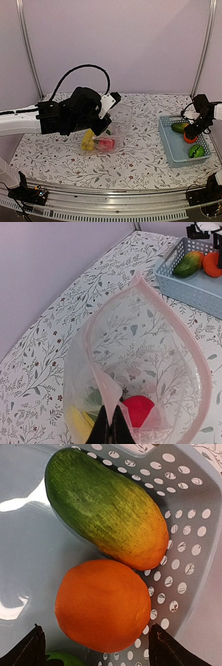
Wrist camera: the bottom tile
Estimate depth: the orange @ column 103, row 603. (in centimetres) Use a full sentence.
Looking through the camera, the orange @ column 103, row 603 is about 9.3 cm away.
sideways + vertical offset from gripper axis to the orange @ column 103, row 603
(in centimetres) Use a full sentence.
Pointing the fingers straight at the orange @ column 103, row 603 calls for a shift of 0.4 cm right and 1.9 cm up.
